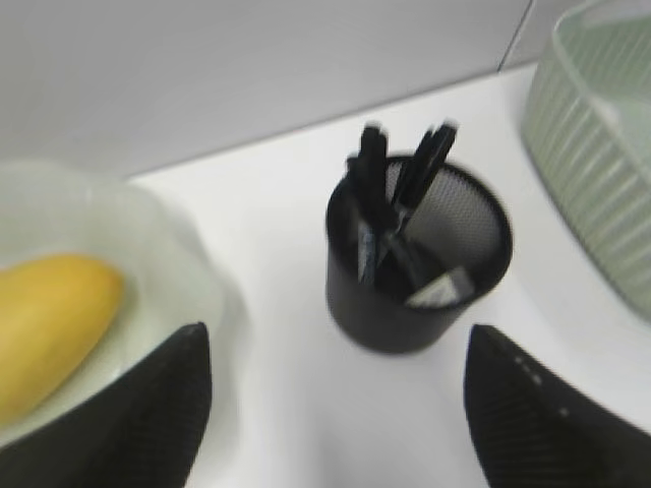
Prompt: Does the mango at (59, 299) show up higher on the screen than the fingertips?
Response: Yes.

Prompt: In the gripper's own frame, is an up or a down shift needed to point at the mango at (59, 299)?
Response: Down.

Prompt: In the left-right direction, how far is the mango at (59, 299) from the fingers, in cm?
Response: Left by 13.1 centimeters.

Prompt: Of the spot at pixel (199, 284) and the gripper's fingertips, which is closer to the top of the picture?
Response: The spot at pixel (199, 284).

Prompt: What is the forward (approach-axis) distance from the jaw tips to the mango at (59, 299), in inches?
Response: 4.5 inches.

